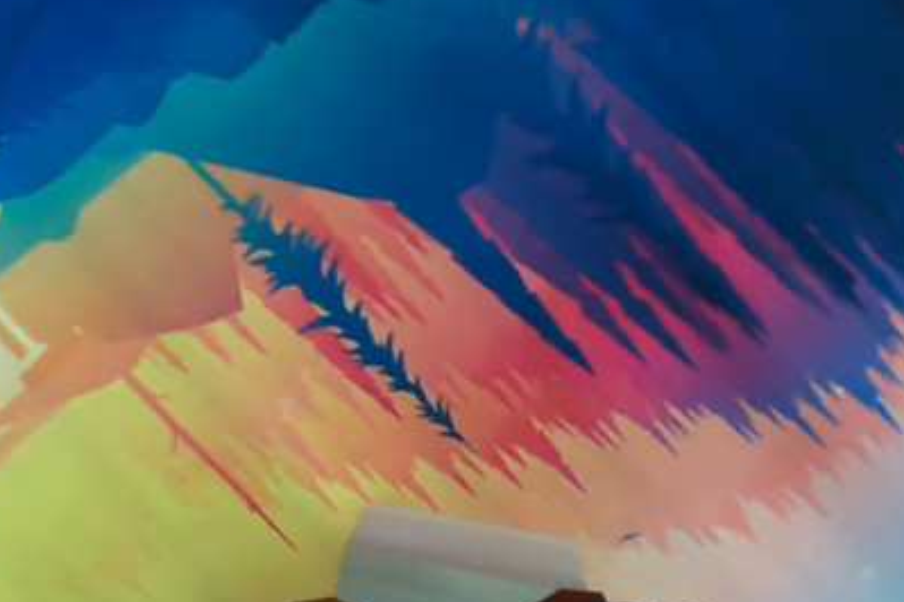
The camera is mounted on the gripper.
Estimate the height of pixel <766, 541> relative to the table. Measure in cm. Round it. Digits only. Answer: 0
